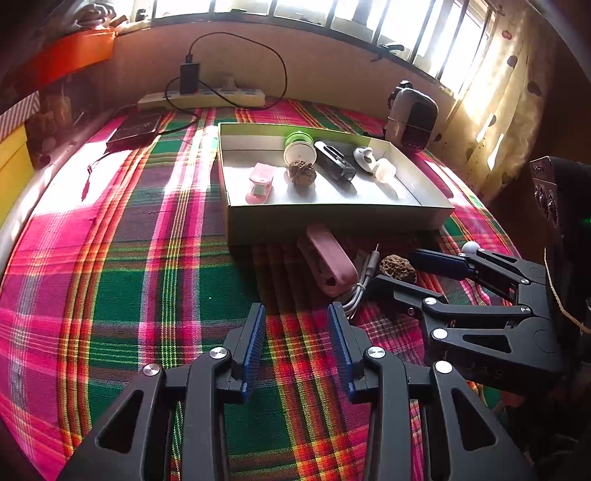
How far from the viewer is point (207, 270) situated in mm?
139

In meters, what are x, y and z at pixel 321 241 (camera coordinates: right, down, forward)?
(0.017, -0.006, 0.144)

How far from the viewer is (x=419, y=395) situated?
0.062 m

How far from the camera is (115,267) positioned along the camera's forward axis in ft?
0.399

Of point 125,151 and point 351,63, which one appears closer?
point 125,151

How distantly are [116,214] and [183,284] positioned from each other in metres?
0.101

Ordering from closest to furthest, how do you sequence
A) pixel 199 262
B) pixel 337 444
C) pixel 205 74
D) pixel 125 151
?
pixel 337 444 < pixel 199 262 < pixel 125 151 < pixel 205 74

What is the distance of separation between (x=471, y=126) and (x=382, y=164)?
2.221ft

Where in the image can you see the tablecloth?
[74,177]

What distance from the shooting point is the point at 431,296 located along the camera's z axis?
11.3cm

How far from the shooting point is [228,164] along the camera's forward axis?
21.7cm

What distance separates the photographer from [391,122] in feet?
1.161

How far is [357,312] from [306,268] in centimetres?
4.6

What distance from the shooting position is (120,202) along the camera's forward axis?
0.521 feet

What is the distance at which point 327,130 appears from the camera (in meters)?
0.254

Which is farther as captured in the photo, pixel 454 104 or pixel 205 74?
pixel 454 104

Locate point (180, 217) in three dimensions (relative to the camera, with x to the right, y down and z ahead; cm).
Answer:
(-9.1, -2.7, 16.3)

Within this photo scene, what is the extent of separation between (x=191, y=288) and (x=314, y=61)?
57.4 centimetres
